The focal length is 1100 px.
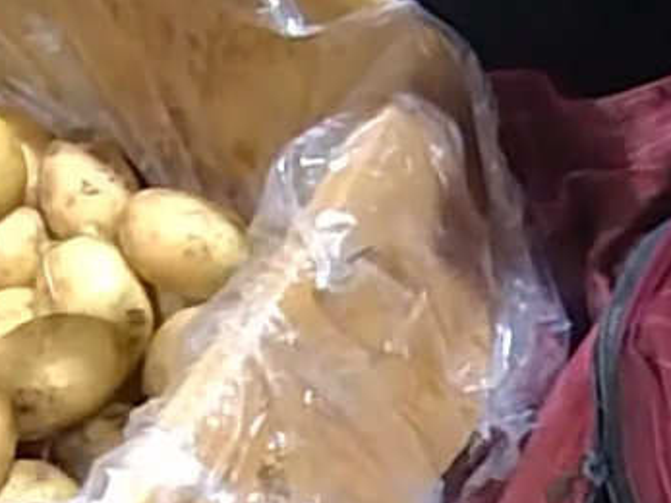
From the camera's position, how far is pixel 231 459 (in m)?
0.383

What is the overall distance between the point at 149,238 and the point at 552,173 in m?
0.245

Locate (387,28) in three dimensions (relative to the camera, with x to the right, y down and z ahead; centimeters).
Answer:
(2.2, -9.9, 49.8)

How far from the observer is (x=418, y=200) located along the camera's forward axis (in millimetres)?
454

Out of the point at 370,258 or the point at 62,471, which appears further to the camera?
the point at 62,471

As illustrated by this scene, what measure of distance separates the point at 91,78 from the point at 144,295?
0.472 feet

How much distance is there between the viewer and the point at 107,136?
0.708 meters

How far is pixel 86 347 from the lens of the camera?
595 mm

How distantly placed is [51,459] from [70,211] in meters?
0.165

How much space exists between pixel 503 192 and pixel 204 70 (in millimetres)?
214

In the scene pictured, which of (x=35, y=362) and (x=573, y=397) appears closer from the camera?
(x=573, y=397)

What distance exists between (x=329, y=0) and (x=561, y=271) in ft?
0.549

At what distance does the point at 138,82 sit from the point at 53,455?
225 mm

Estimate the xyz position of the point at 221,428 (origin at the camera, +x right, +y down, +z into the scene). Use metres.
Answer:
(-0.039, 0.061, 0.379)

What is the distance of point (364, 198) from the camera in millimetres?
434

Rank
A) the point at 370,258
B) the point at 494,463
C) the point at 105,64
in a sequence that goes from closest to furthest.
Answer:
the point at 370,258 < the point at 494,463 < the point at 105,64

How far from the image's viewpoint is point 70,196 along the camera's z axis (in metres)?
0.681

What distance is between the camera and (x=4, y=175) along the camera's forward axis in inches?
26.43

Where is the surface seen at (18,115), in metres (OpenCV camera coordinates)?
(-0.222, -0.096, 0.752)

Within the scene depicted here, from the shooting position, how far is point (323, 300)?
0.419 m

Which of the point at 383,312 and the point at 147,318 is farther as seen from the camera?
the point at 147,318

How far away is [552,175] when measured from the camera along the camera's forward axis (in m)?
0.487

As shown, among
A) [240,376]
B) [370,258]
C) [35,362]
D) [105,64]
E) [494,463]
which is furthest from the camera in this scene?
[105,64]
